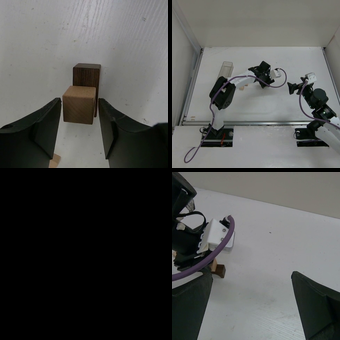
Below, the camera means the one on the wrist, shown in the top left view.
Gripper aimed at the dark block at pixel (86, 74), within 2 inches?
A: Yes
B: No
Answer:
A: Yes
Distance of the tan cube at pixel (79, 104) from the gripper fingertips (inches)? Roughly is fine.
Answer:
1 inch
